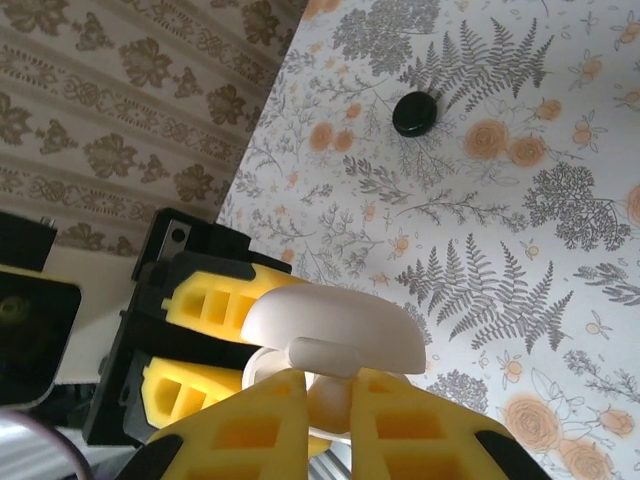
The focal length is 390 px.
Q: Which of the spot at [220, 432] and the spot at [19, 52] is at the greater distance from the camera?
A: The spot at [19, 52].
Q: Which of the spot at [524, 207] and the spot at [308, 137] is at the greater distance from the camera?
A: The spot at [308, 137].
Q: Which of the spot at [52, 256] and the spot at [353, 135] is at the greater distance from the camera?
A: The spot at [353, 135].
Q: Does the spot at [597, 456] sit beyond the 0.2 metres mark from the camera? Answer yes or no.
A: Yes.
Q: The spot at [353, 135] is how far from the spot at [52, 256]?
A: 0.390 metres.
